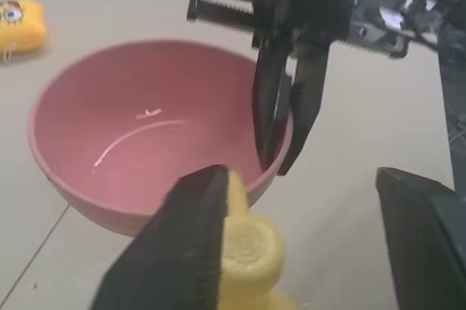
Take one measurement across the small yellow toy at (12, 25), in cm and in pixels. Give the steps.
True span ≈ 6.4 cm
Opposite edges: (10, 0), (14, 51)
Span in the image = sqrt((14 - 10)^2 + (51 - 0)^2) = 51 px
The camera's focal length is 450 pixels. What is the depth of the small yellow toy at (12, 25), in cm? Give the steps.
Distance from the camera = focal length * true span / span in the image = 450 * 6.4 / 51 = 56.5 cm
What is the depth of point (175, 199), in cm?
7.7
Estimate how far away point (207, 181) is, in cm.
8.4
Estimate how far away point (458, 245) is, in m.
0.064
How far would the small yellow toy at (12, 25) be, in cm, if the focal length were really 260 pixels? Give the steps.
Distance from the camera = focal length * true span / span in the image = 260 * 6.4 / 51 = 32.6 cm
